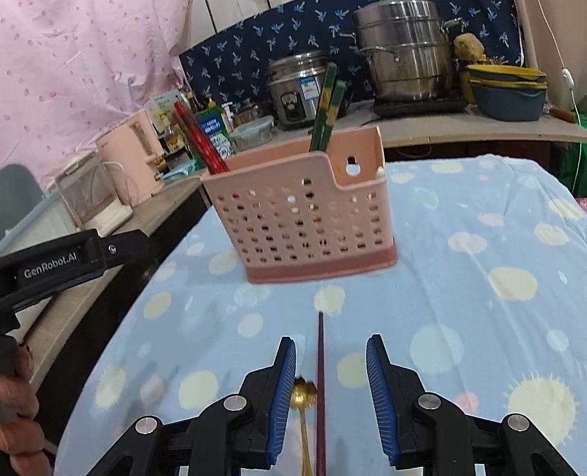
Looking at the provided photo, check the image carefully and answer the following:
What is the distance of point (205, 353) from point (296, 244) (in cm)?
15.5

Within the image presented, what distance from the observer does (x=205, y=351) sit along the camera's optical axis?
0.974 ft

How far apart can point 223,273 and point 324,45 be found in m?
1.057

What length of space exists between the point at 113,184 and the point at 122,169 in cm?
5.6

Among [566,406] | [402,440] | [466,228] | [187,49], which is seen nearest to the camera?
[402,440]

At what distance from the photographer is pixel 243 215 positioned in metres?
0.314

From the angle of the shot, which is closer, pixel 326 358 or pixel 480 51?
pixel 326 358

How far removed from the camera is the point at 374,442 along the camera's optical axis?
0.556 feet

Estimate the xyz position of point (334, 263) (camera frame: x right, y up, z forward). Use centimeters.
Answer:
(4.5, -2.8, 32.7)

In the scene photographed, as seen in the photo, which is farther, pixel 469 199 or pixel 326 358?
pixel 469 199

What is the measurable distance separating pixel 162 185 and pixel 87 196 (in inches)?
10.23

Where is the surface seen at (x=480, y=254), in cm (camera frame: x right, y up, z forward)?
(20.7, -1.4, 28.6)

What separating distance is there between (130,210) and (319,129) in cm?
62.1

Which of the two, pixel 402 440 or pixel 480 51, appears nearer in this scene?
pixel 402 440

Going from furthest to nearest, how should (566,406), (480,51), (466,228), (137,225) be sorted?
(480,51) > (137,225) > (466,228) > (566,406)

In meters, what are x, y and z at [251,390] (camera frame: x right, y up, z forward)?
(-0.014, -0.047, 0.084)

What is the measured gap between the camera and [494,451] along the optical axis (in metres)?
0.050

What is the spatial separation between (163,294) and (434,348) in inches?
14.59

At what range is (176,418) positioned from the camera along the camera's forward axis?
0.234 metres

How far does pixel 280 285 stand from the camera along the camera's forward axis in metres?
0.349

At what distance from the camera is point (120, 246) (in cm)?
15.7

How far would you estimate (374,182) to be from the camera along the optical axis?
270 mm

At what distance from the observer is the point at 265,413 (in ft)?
0.241
